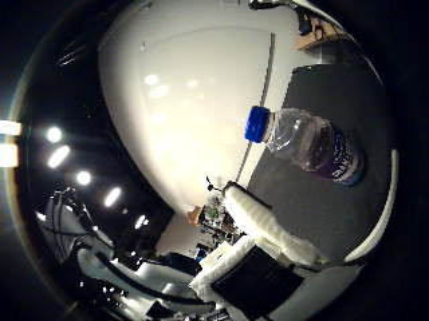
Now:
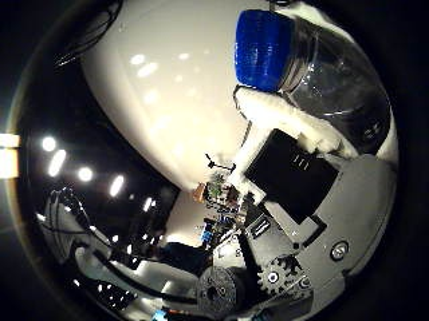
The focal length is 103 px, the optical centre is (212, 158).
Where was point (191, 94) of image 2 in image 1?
[197, 122]
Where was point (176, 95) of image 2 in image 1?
[184, 122]
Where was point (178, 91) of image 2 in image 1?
[187, 118]
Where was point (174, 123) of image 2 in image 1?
[179, 146]
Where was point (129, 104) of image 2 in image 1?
[138, 122]
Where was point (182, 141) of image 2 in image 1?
[184, 163]
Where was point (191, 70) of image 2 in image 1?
[200, 102]
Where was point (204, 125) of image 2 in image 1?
[206, 150]
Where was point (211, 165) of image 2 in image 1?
[210, 187]
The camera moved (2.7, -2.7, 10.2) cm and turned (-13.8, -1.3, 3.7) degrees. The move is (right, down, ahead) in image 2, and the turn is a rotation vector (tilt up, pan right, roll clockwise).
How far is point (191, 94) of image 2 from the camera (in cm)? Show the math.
In image 1: (197, 122)
Lens distortion: too large to triangulate
Depth by eye: about 78.6 cm
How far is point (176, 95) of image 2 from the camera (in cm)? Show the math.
In image 1: (184, 122)
Lens distortion: too large to triangulate
Depth by eye: about 83.6 cm
